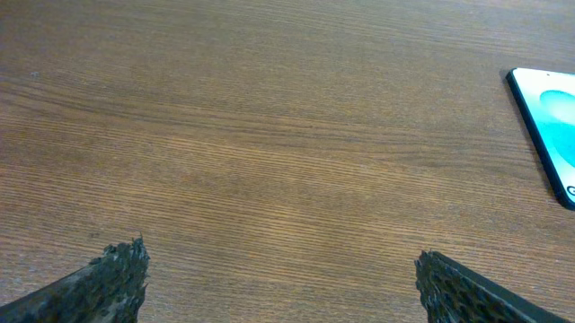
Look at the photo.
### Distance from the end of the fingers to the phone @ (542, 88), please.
13.0 inches

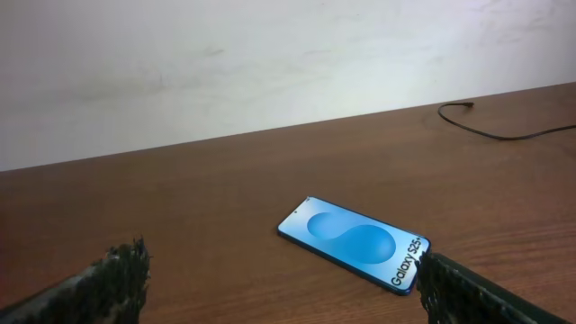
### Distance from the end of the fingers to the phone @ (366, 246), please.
9.5 inches

